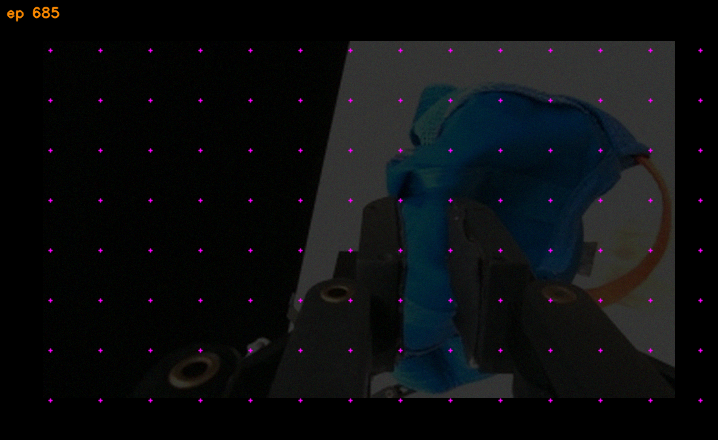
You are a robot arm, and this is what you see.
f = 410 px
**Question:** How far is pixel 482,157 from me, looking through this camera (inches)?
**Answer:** 4.5

